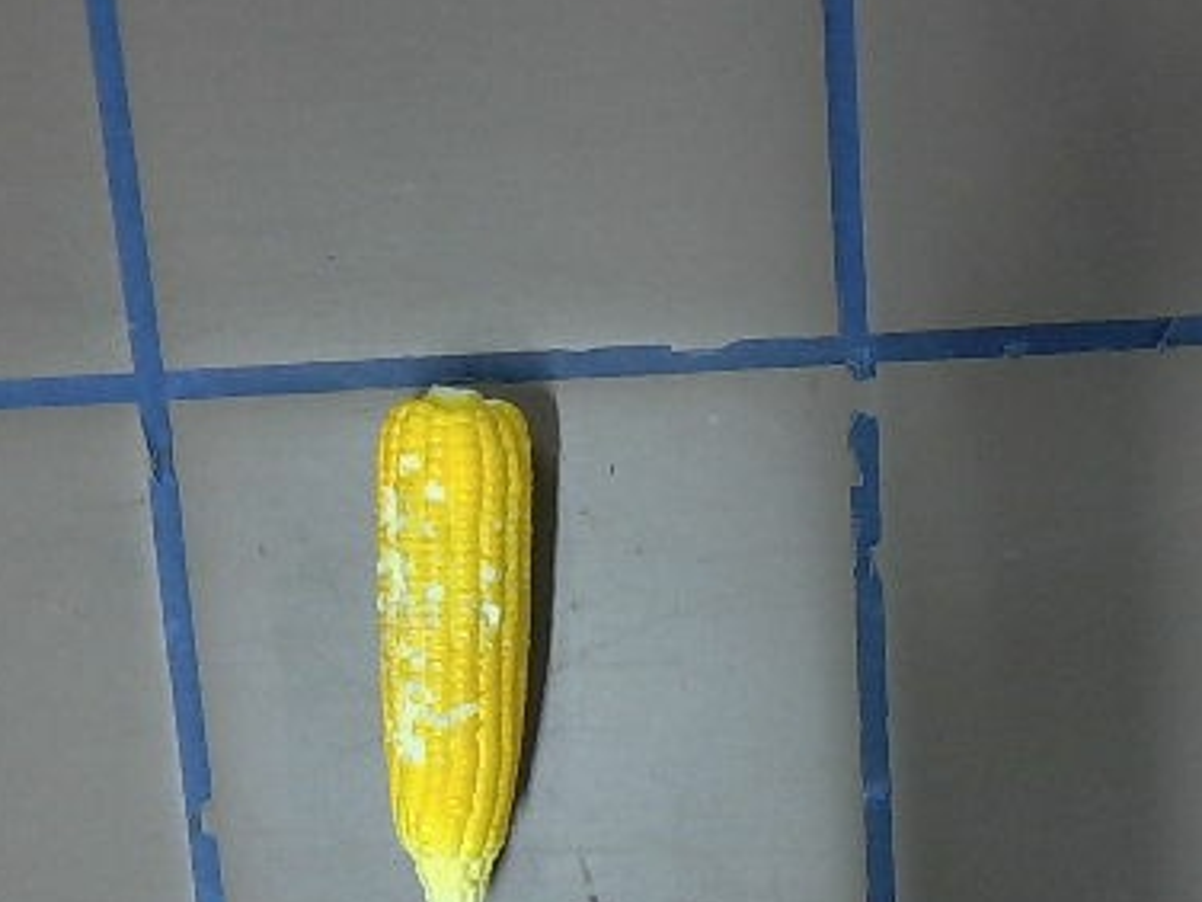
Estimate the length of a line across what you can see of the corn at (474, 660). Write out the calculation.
Physical size ≈ 4.5 cm
Opposite edges: (382, 660), (525, 660)
Size in pixels = 525 − 382 = 143 px
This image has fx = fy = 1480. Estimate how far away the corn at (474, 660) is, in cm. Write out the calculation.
Depth = focal length × physical size ÷ size in pixels = 1480 × 4.5 ÷ 143 = 46.6 cm
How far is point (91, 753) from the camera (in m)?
0.518
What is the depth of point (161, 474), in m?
0.502
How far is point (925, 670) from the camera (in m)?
0.512
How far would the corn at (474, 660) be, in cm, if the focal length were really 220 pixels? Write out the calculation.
Depth = focal length × physical size ÷ size in pixels = 220 × 4.5 ÷ 143 = 6.9 cm
